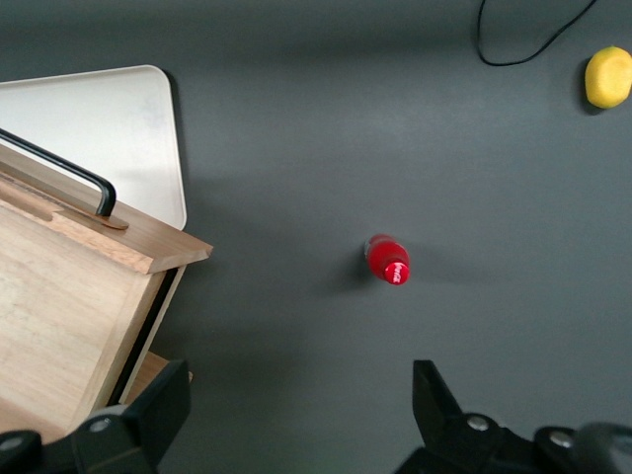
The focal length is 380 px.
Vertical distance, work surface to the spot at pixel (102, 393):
32 centimeters.
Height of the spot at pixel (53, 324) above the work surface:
27 centimeters.
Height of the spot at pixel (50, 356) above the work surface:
27 centimeters.
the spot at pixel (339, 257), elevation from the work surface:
0 centimeters.
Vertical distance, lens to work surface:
61 centimeters.
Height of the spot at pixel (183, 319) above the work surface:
0 centimeters.
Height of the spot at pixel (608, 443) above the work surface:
53 centimeters.
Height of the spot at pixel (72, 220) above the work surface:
35 centimeters.
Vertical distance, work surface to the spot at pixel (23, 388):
26 centimeters.
